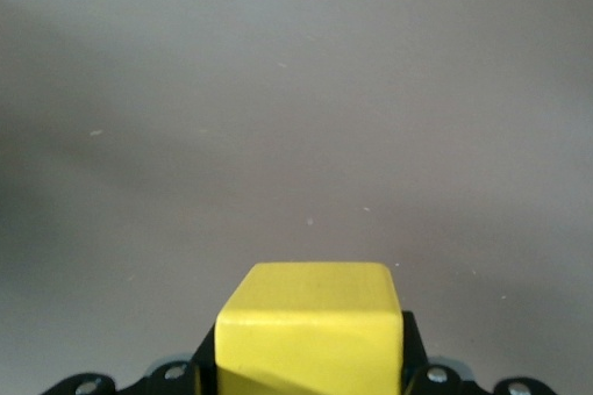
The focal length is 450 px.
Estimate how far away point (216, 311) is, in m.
0.437
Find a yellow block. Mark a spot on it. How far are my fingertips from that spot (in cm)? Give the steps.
Where the fingertips would meet: pixel (321, 335), depth ≈ 16.4 cm
Yellow block: pixel (309, 331), depth ≈ 12.1 cm
Forward = object depth − fingertip depth = 12.1 − 16.4 = -4.3 cm
Right of the fingertips ≈ 0.0 cm
Down from the fingertips ≈ -1.7 cm
Total distance = √(forward² + right² + down²) = √((-4.3)² + 0.0² + (-1.7)²) = 4.6 cm
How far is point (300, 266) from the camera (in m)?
0.165
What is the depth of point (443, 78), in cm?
37.7
